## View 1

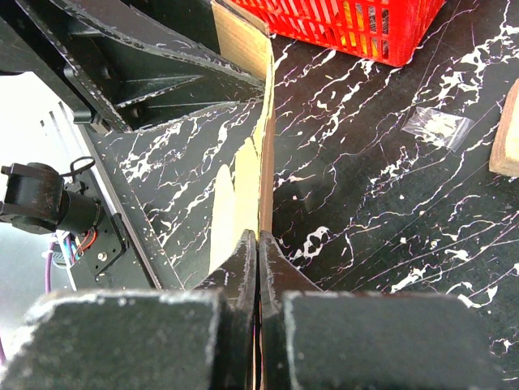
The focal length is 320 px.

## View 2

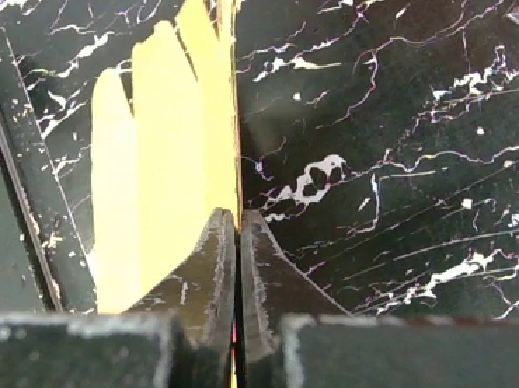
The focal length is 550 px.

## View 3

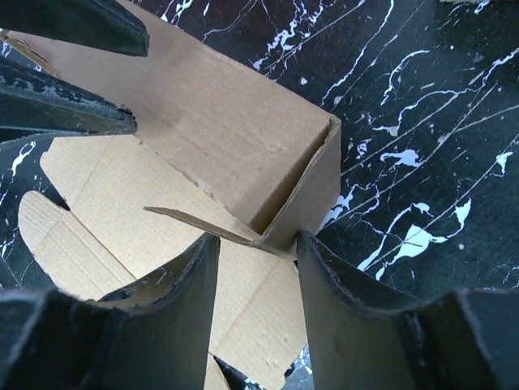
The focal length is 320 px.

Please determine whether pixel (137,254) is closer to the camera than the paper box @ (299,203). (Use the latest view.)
nope

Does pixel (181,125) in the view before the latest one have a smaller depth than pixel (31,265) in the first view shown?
yep

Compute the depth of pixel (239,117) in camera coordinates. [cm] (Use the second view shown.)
roughly 40.4 cm

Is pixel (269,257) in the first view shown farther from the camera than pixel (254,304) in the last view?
nope

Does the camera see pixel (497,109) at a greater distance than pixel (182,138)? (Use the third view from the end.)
nope

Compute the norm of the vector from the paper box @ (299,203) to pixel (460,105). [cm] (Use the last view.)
roughly 12.3 cm

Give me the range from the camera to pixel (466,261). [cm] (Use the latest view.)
roughly 17.0 cm

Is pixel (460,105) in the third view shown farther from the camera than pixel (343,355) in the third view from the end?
yep

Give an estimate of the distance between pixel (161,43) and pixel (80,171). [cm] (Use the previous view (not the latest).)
roughly 11.9 cm

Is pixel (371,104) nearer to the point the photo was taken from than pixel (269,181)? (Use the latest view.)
nope

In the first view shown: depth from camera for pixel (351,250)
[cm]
roughly 36.3 cm

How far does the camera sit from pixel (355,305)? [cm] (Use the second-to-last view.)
roughly 36.1 cm

